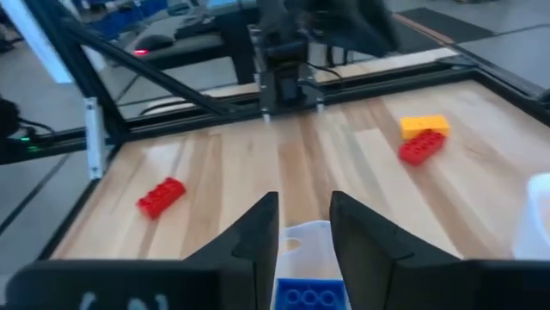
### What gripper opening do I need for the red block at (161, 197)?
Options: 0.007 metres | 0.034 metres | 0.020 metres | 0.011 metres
0.034 metres

